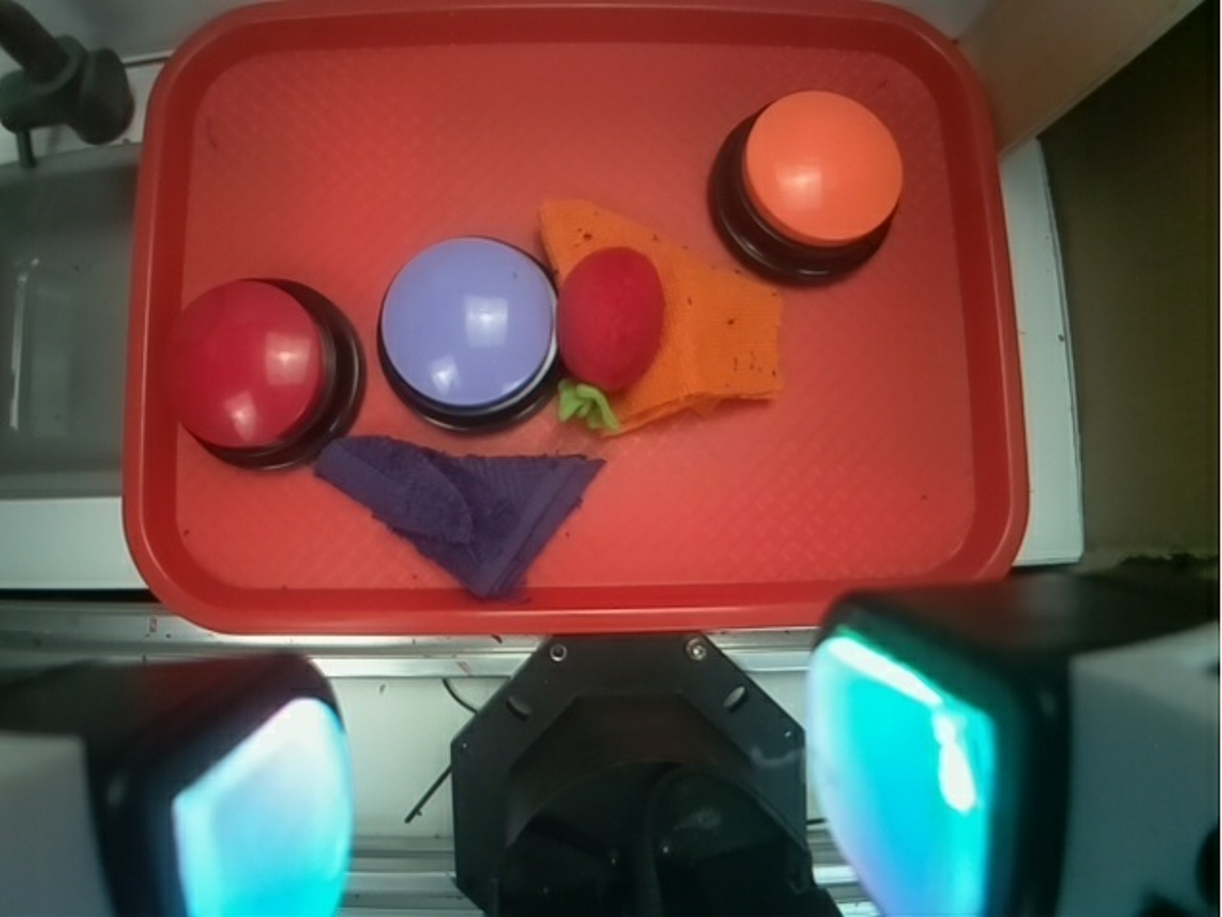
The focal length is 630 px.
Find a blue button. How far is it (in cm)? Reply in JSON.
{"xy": [468, 329], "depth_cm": 25.7}
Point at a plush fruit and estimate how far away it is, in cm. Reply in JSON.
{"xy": [611, 319], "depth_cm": 23.7}
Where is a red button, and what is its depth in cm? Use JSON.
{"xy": [254, 367], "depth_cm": 25.5}
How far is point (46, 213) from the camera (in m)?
0.296
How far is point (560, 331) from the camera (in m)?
0.248
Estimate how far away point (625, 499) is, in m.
0.290
